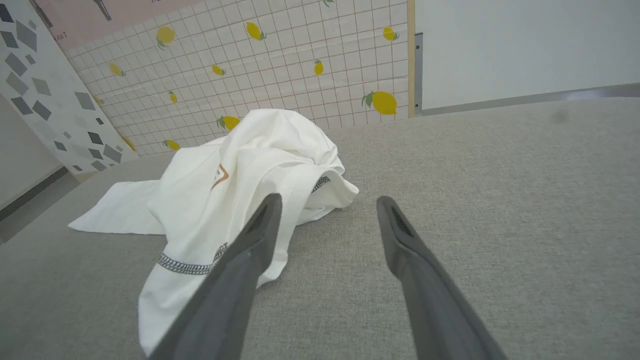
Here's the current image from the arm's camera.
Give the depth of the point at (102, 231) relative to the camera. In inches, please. 11.8
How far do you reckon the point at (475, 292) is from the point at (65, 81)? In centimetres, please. 150.1
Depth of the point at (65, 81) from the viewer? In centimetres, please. 97.3
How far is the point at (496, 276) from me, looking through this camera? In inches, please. 6.3
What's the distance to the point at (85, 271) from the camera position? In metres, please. 0.247
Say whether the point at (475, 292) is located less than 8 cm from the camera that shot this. no
